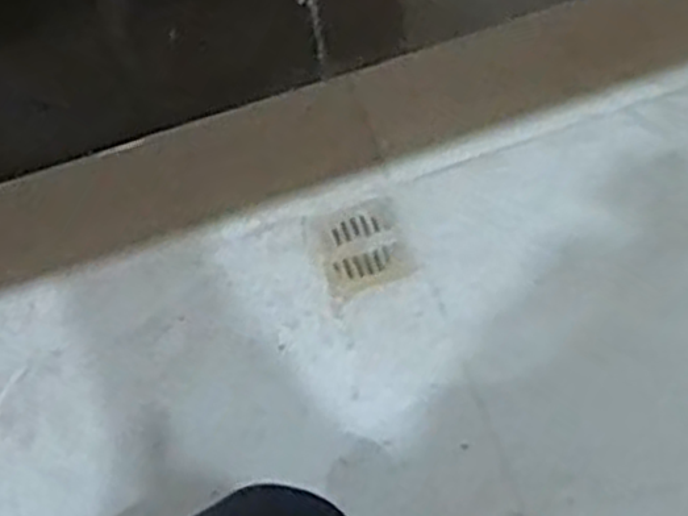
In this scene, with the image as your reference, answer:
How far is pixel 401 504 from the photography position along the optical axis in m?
0.918

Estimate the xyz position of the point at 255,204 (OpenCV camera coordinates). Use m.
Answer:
(-0.094, -0.058, 1.057)

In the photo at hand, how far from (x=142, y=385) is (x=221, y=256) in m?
0.157

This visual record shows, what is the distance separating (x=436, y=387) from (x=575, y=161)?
0.296 m

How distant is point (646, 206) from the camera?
3.301ft

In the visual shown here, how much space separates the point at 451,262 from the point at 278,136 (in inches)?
9.17

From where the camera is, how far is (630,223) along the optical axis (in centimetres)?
100.2

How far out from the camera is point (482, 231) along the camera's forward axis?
3.372 feet

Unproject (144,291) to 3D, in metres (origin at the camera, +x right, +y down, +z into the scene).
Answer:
(-0.210, 0.035, 1.032)

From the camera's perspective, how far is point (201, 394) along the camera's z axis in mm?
984

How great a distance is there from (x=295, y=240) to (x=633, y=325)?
35.9 centimetres

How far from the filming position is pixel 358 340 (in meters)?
0.995

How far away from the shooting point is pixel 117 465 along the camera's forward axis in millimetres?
957

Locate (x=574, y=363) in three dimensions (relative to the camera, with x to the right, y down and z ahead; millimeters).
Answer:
(225, 103, 943)

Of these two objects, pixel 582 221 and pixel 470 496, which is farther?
pixel 582 221

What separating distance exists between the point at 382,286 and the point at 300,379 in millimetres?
130

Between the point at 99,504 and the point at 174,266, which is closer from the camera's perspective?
the point at 99,504

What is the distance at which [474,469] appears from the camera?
0.919 metres

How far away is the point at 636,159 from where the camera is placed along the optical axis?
3.395ft

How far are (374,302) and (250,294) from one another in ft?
0.427
